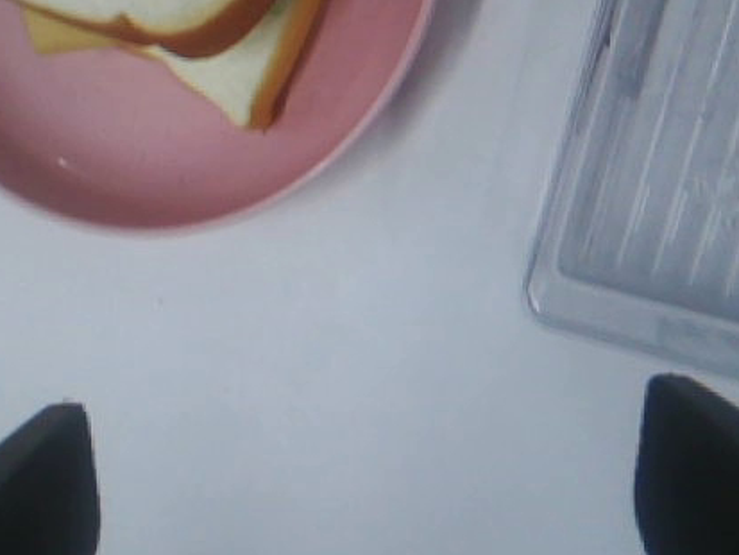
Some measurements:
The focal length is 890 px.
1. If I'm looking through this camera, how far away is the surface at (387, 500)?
approx. 322 mm
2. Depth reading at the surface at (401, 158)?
approx. 300 mm
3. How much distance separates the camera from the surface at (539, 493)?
approx. 310 mm
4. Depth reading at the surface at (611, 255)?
approx. 290 mm
